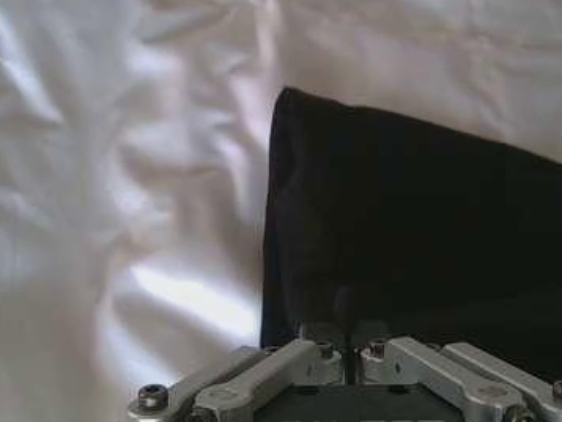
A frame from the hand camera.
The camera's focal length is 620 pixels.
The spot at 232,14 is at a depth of 44.7 cm.
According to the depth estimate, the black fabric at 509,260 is 32.7 cm from the camera.
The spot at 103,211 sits 33.4 cm from the camera.
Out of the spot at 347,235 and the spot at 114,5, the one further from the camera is the spot at 114,5.
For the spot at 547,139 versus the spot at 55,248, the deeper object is the spot at 547,139.
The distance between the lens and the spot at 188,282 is 31.0 cm.
